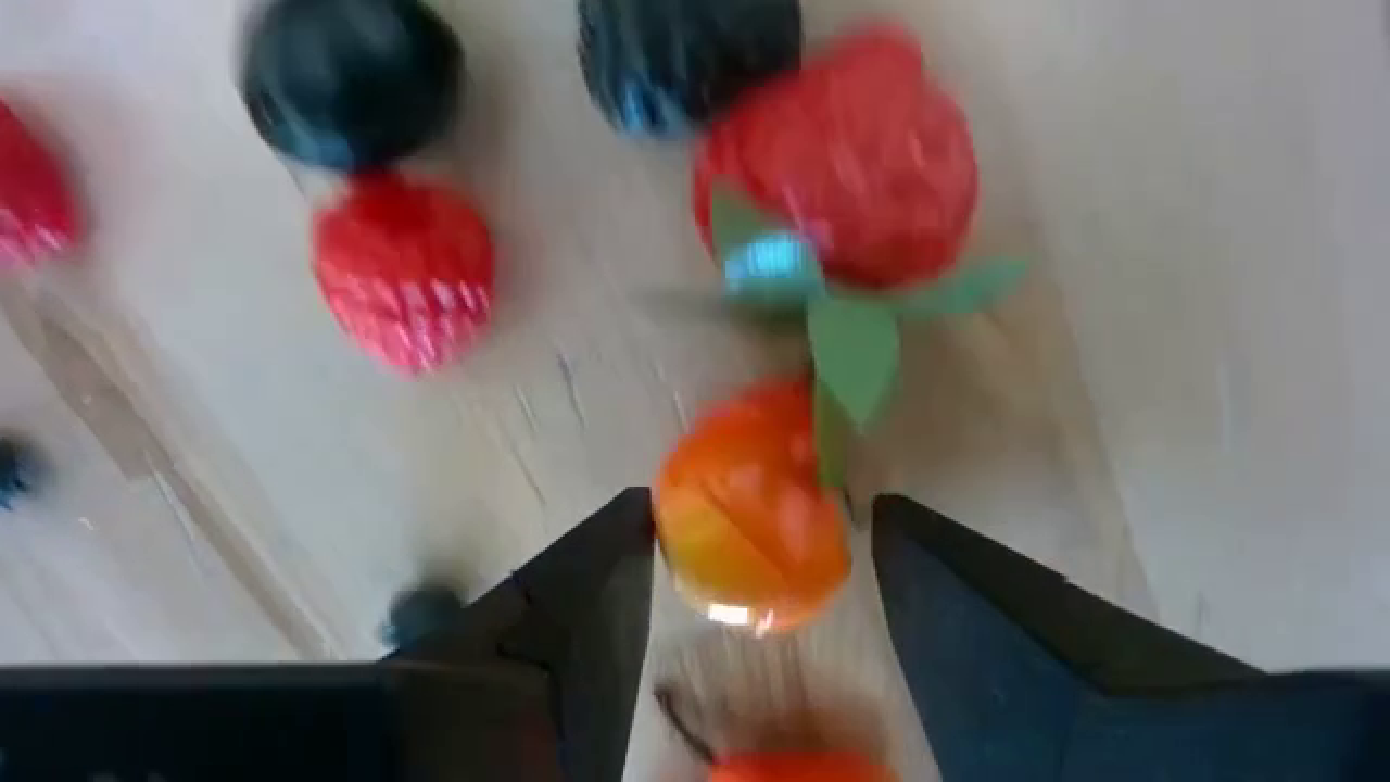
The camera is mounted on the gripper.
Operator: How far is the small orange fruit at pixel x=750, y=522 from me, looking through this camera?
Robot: around 9.0 cm
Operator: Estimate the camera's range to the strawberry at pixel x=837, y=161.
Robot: around 7.2 cm
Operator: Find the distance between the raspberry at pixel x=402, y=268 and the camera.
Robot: around 8.7 cm
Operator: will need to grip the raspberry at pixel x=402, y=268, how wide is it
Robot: around 2.2 cm
